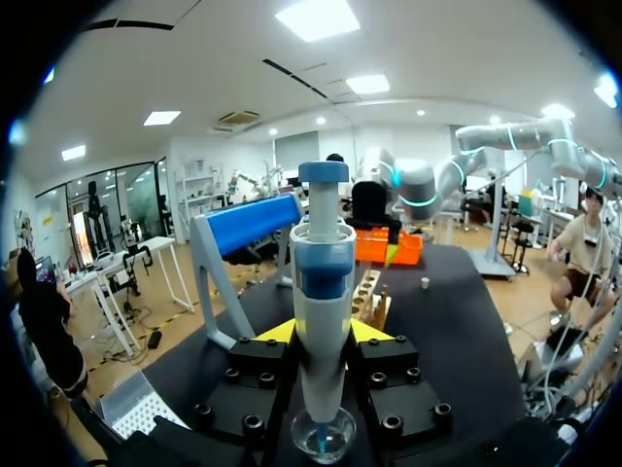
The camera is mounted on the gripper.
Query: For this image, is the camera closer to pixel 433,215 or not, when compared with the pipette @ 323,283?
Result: no
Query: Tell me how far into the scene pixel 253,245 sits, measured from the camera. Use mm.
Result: 1700 mm
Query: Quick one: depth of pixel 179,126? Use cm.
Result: 304.0 cm
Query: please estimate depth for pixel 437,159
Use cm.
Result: 440.6 cm
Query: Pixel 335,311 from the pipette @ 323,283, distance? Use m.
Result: 0.016 m
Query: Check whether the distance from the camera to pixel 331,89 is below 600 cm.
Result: yes
